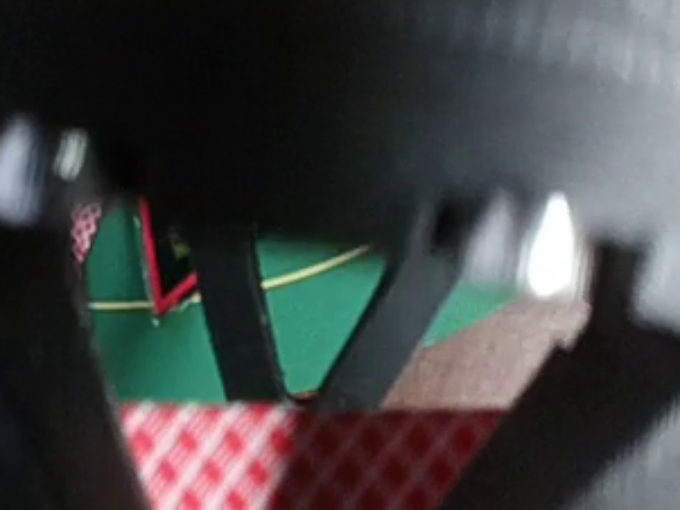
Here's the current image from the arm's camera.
**Question:** hey which is further back, the surface at (251, 276) or the surface at (222, 454)
(A) the surface at (222, 454)
(B) the surface at (251, 276)
**Answer:** B

**Question:** hey which is further back, the surface at (310, 341) or the surface at (91, 418)
(A) the surface at (310, 341)
(B) the surface at (91, 418)
**Answer:** A

**Question:** Distance of the surface at (382, 224) from the lens?
(A) 3.3 cm
(B) 6.2 cm
**Answer:** A

**Question:** Work out how far the surface at (310, 341) is from the surface at (382, 224).
(A) 21.0 cm
(B) 12.2 cm
(C) 7.0 cm
(D) 4.1 cm
**Answer:** A

**Question:** Work out how far the surface at (495, 7) is from the camera's viewpoint.
(A) 2.9 cm
(B) 1.1 cm
(C) 1.8 cm
**Answer:** A

**Question:** Judge whether the surface at (129, 66) lies more than 1 cm away from the camera.
(A) Yes
(B) No
**Answer:** A

